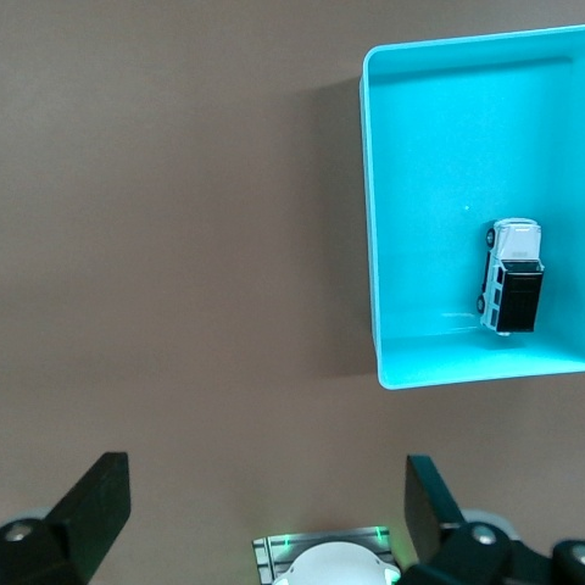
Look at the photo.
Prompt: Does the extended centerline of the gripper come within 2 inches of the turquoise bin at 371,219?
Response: No

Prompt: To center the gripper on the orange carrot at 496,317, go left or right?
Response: I'd need a view that shows the orange carrot, and this one doesn't.

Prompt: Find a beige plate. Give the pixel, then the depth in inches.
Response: I don't see a beige plate.

